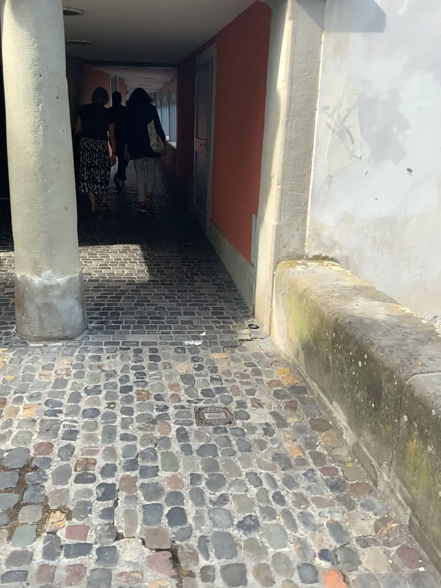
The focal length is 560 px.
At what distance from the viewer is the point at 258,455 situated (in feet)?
8.36

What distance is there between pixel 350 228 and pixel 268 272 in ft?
2.01

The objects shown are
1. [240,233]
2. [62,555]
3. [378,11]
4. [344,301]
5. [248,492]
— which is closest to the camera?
[62,555]

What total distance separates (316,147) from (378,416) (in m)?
1.84

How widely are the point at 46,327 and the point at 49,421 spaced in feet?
3.24

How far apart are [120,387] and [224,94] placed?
9.86ft

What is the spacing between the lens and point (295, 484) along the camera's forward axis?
2.37m

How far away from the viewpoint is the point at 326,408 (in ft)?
9.40

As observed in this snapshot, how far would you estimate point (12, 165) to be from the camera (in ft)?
10.8

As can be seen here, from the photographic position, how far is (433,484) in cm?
194

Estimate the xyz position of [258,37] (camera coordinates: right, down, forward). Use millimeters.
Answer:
(272, -1840, 3985)

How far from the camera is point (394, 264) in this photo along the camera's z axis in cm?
381

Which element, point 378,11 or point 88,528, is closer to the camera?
point 88,528

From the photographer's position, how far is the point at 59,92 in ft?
10.6

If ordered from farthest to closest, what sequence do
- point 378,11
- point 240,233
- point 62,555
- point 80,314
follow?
point 240,233, point 80,314, point 378,11, point 62,555

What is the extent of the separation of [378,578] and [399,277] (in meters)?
2.32

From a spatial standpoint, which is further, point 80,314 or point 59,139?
point 80,314

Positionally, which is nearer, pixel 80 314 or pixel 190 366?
pixel 190 366

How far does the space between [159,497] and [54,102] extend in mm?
2284

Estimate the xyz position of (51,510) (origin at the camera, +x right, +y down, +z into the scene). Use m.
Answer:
(-0.65, 0.83, 2.11)

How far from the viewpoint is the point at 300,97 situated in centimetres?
336

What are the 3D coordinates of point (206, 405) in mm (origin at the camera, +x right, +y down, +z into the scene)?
(-76, 593, 2940)

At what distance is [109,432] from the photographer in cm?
264
